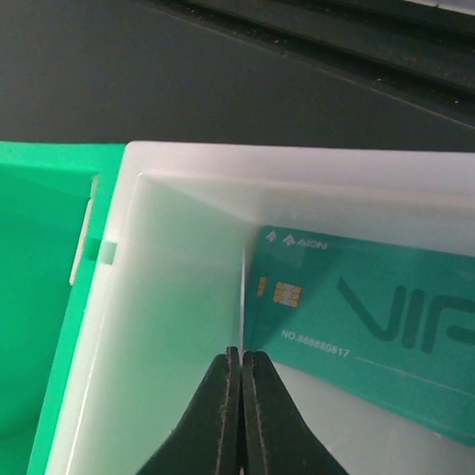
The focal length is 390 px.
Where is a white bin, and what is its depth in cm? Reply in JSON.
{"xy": [192, 205], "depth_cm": 12.6}
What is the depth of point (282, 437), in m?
0.058
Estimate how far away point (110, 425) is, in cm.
11.3
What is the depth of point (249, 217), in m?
0.154
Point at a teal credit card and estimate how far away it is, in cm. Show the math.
Position in the image: (406, 327)
Opposite edges: (365, 399), (393, 245)
Size in the image = sqrt((393 - 365)^2 + (399 - 245)^2) = 157 px
True size ≈ 5.5 cm
Distance = focal length * true size / size in the image = 390 * 5.5 / 157 = 13.7 cm
